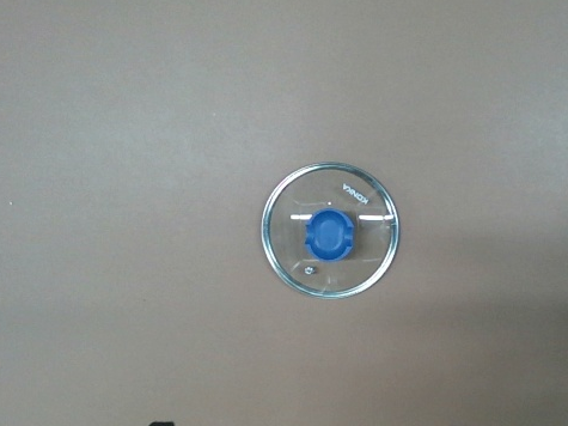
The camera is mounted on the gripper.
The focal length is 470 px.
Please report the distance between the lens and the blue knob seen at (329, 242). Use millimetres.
about 537 millimetres

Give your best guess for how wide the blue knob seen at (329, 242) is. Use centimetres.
about 5.4 centimetres

